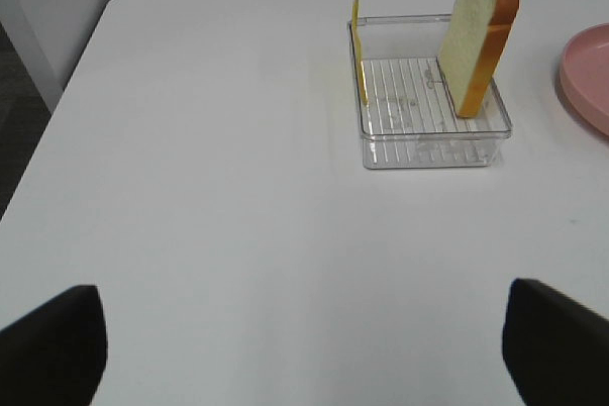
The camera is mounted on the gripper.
How far is the slice located at (486, 5) from me, looking through this camera? I need it in cm. Leave out the unit. 44.8
Left or right of the claw is the slice located at (486, 5)? right
To get the slice located at (486, 5) straight ahead of the gripper, up or down in its camera view? up
